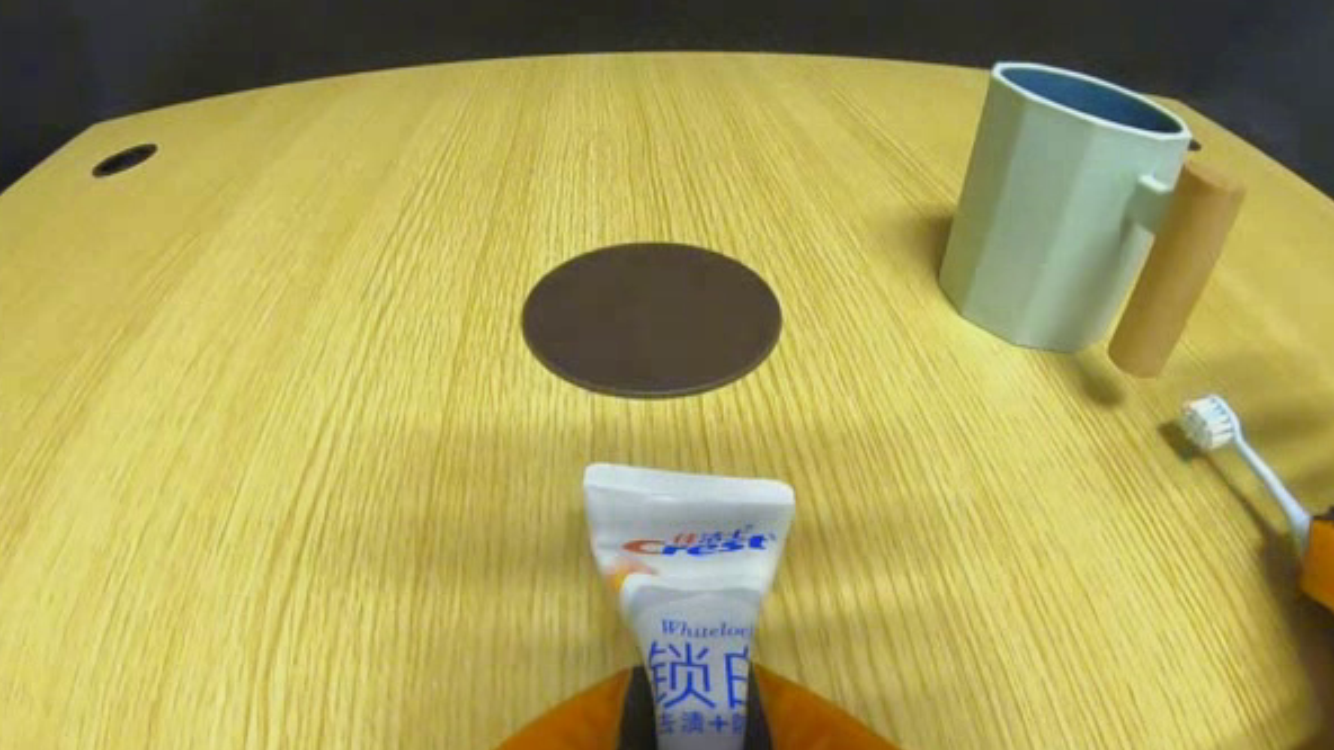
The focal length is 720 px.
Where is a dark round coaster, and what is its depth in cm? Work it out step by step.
Position in the image: (652, 316)
Edge pixels: (523, 319), (780, 319)
Span in the image = 780 − 523 = 257 px
True span ≈ 9.2 cm
Distance from the camera = focal length × true span ÷ span in the image = 720 × 9.2 ÷ 257 = 25.8 cm
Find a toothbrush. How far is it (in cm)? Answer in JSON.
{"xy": [1213, 429], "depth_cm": 19.5}
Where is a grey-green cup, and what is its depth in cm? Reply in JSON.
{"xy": [1082, 140], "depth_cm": 18.4}
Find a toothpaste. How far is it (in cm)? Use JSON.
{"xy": [681, 530], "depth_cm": 14.7}
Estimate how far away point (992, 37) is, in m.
0.521
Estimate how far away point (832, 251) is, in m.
0.297
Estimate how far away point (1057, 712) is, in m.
0.145
